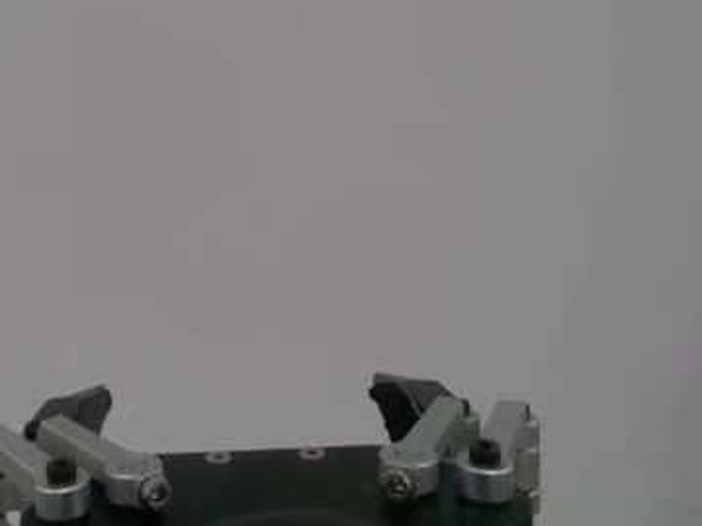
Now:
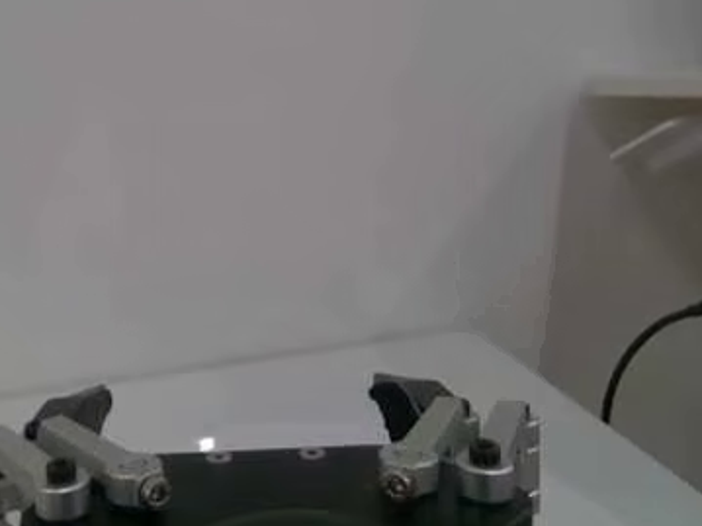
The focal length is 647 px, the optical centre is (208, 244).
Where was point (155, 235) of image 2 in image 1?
[337, 420]
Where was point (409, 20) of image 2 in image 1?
[668, 196]
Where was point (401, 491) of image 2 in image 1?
on the gripper
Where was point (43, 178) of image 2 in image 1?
[219, 350]
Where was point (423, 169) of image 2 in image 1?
[676, 370]
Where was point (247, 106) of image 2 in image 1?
[455, 286]
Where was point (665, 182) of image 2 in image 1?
out of view
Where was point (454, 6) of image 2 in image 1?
out of view
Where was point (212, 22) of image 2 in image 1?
[420, 193]
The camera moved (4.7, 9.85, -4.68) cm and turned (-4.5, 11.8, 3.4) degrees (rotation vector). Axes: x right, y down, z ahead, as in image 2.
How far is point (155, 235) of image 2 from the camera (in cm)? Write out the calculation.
Match in image 1: (337, 420)
Lens distortion: small
Corrected for the turn = (337, 420) rotated by (4.5, -11.8, -3.4) degrees = (209, 360)
Parallax in y = 360 − 235 = 125 px
Pixels from centre = 360 − 244 = 116 px
Depth = (focal length × move down − pixels from centre × move ahead) ÷ parallax = (647 × 9.85 − 116 × (-4.68)) ÷ 125 = (6372.95 − (-542.88)) ÷ 125 = 6915.83 ÷ 125 = 55.3 cm
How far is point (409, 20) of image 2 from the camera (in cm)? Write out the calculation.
Match in image 1: (668, 196)
Lens distortion: small
Corrected for the turn = (668, 196) rotated by (4.5, -11.8, -3.4) degrees = (490, 132)
Parallax in y = 132 − 20 = 112 px
Pixels from centre = 132 − 244 = -112 px
Depth = (focal length × move down − pixels from centre × move ahead) ÷ parallax = (647 × 9.85 − (-112) × (-4.68)) ÷ 112 = (6372.95 − 524.16) ÷ 112 = 5848.79 ÷ 112 = 52.2 cm
